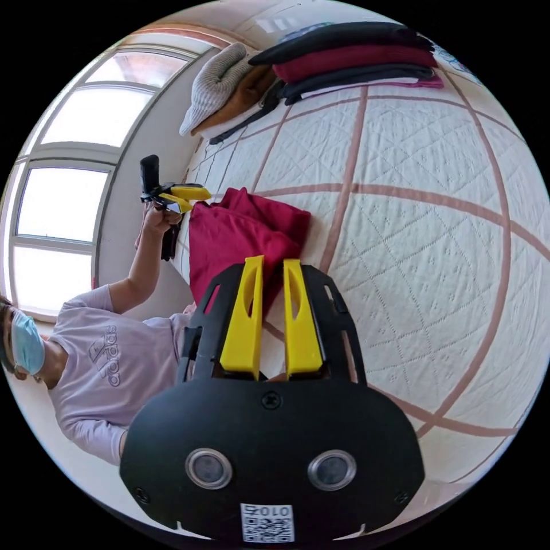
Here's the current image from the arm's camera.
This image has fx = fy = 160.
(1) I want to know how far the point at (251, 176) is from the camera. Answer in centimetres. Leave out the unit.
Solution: 31.1
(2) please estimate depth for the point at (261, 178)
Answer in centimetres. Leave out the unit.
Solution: 28.3
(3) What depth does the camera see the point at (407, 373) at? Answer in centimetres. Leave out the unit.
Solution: 10.7
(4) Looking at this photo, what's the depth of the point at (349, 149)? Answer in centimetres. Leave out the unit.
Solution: 16.2
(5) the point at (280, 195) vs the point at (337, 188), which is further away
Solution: point at (280, 195)
